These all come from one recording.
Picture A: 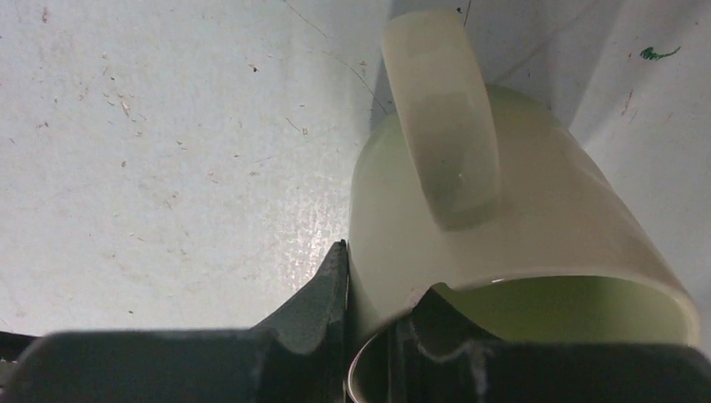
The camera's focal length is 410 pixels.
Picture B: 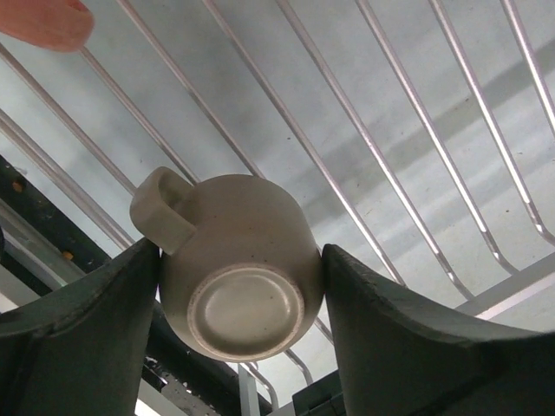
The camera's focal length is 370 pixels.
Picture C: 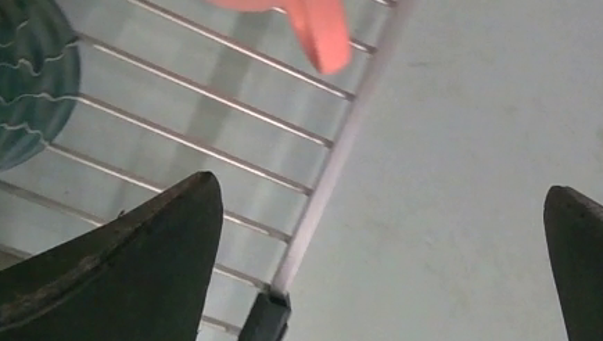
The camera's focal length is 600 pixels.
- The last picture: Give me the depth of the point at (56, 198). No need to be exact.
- It's about 12 in away.
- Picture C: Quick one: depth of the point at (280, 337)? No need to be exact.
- Estimated at 9 in.
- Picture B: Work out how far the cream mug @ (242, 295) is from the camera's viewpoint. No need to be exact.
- It's about 5 in away.
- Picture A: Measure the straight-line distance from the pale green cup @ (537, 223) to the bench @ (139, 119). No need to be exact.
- That's roughly 6 in.
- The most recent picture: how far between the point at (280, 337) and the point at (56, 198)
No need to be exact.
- The distance is about 6 in.
